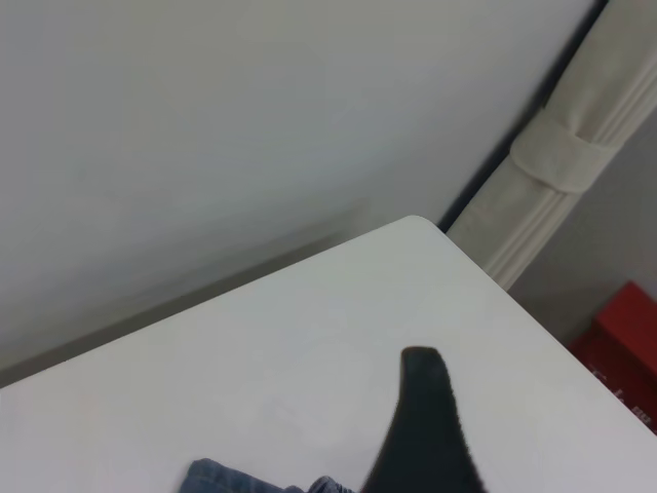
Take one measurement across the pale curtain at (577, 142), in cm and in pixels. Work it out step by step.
Actual size ≈ 16.6 cm
Opposite edges: (536, 114), (608, 164)
Apparent size = √((608 − 536)² + (164 − 114)²) = 88 px
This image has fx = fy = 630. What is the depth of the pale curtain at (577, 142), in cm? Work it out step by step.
Depth = focal length × actual size ÷ apparent size = 630 × 16.6 ÷ 88 = 118.8 cm
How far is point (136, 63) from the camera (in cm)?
44.6
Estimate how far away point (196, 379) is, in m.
0.554
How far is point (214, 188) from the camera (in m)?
0.631
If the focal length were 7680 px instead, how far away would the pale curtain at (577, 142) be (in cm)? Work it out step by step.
Depth = focal length × actual size ÷ apparent size = 7680 × 16.6 ÷ 88 = 1448.7 cm
